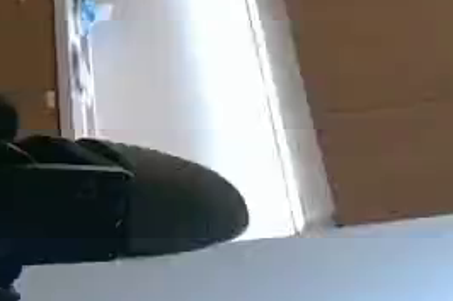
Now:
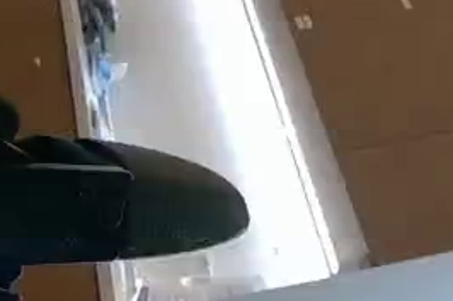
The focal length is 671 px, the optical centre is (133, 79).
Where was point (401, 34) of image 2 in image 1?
[389, 2]
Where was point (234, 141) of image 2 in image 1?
[209, 93]
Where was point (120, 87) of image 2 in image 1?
[103, 29]
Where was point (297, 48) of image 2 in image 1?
[285, 6]
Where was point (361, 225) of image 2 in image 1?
[329, 187]
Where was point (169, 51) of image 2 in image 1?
out of view
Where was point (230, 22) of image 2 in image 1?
out of view
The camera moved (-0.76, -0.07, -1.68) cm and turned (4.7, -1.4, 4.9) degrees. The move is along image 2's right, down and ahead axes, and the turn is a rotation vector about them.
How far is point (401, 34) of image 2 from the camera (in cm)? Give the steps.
Same point in image 1: (389, 2)
Lens distortion: small
With the camera's turn undone = (389, 2) rotated by (-4.7, 1.4, -4.9) degrees = (401, 35)
Parallax in y = 35 - 34 = 1 px, too small to triangulate
Depth ≈ 196.0 cm
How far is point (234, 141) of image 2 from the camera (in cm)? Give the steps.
Same point in image 1: (209, 93)
Lens distortion: small
With the camera's turn undone = (209, 93) rotated by (-4.7, 1.4, -4.9) degrees = (229, 141)
Parallax in x = 229 - 234 = -5 px, too small to triangulate
Depth ≈ 219.5 cm
